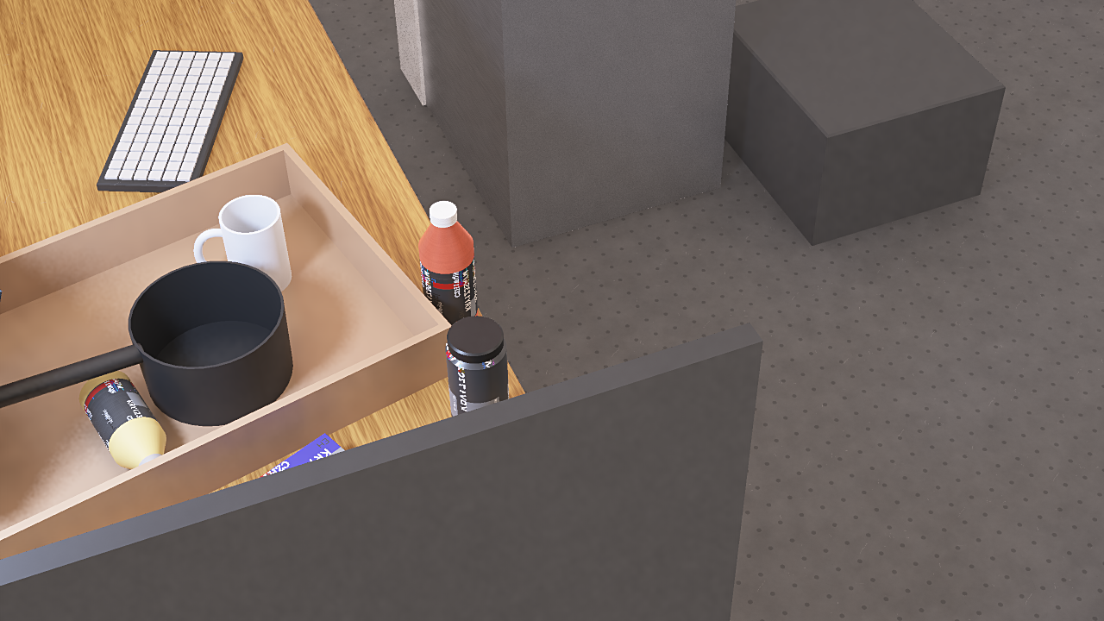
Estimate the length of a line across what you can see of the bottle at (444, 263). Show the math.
Physical span ≈ 6.1 cm
Endpoints: (420, 265), (474, 261)
Span in pixels = √((474 - 420)² + (265 - 261)²) = 54 px
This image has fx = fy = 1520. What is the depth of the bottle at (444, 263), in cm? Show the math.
Distance = focal length · physical span / span in pixels = 1520 · 6.1 / 54 = 171.7 cm
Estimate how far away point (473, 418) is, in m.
1.02
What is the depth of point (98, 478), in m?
1.63
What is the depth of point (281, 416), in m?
1.61
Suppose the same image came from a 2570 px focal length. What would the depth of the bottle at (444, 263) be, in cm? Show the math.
Distance = focal length · physical span / span in pixels = 2570 · 6.1 / 54 = 290.3 cm
